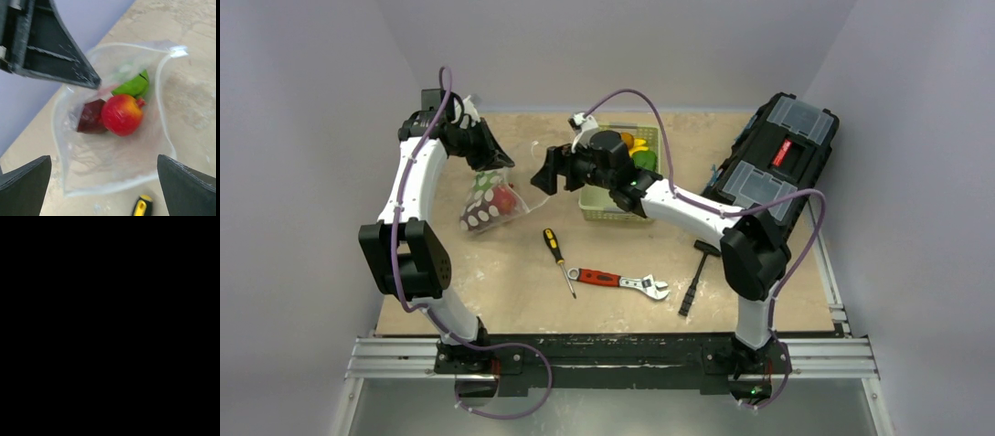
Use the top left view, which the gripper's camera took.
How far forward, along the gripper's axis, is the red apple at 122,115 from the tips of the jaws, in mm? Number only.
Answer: 155
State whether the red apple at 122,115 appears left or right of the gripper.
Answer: right
